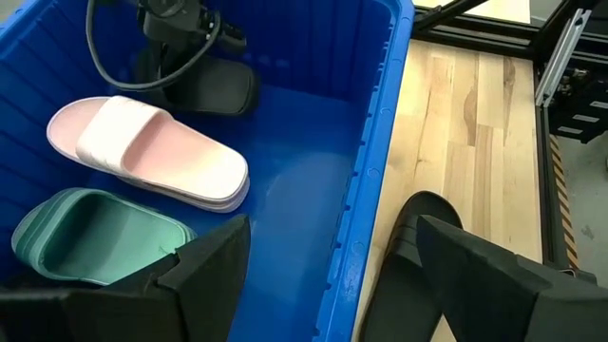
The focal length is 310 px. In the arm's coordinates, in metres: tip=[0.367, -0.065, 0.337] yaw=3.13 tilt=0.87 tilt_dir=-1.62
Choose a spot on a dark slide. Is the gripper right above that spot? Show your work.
Dark slide: pixel (404, 310)
Going straight down, the gripper lands at: (304, 314)
Gap right in the picture ≈ 0.118 m
Gap up in the picture ≈ 0.002 m
Picture right, in the arm's axes = (cos(yaw), sin(yaw)) = (cos(3.13), sin(3.13)) = (-1.000, 0.012)
Picture up, in the arm's axes = (-sin(yaw), cos(yaw)) = (-0.012, -1.000)
Move = gap right × picture right + gap up × picture up = 0.118 × (-1.000, 0.012) + 0.002 × (-0.012, -1.000) = (-0.118, -0.001) m
Goal = tip + move = (0.367, -0.065) + (-0.118, -0.001) = (0.249, -0.066) m
Length of the move = √((-0.118)² + (-0.001)²) = 0.118 m
Lined up (within 0.02 m)? 0.118 ≥ 0.02, so no
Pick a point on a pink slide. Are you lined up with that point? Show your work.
Pink slide: pixel (117, 134)
Going straight down, the gripper lands at: (304, 314)
Gap right in the picture ≈ -0.229 m
Gap up in the picture ≈ 0.184 m
Picture right, in the arm's axes = (cos(yaw), sin(yaw)) = (cos(3.13), sin(3.13)) = (-1.000, 0.012)
Picture up, in the arm's axes = (-sin(yaw), cos(yaw)) = (-0.012, -1.000)
Move = gap right × picture right + gap up × picture up = -0.229 × (-1.000, 0.012) + 0.184 × (-0.012, -1.000) = (0.227, -0.187) m
Goal = tip + move = (0.367, -0.065) + (0.227, -0.187) = (0.594, -0.252) m
Length of the move = √(0.227² + (-0.187)²) = 0.294 m
Lined up (within 0.02 m)? 0.294 ≥ 0.02, so no
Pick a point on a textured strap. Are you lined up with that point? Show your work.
Textured strap: pixel (125, 114)
Going straight down, the gripper lands at: (304, 314)
Gap right in the picture ≈ -0.228 m
Gap up in the picture ≈ 0.214 m
Picture right, in the arm's axes = (cos(yaw), sin(yaw)) = (cos(3.13), sin(3.13)) = (-1.000, 0.012)
Picture up, in the arm's axes = (-sin(yaw), cos(yaw)) = (-0.012, -1.000)
Move = gap right × picture right + gap up × picture up = -0.228 × (-1.000, 0.012) + 0.214 × (-0.012, -1.000) = (0.225, -0.217) m
Goal = tip + move = (0.367, -0.065) + (0.225, -0.217) = (0.592, -0.282) m
Length of the move = √(0.225² + (-0.217)²) = 0.313 m
Lined up (within 0.02 m)? 0.313 ≥ 0.02, so no
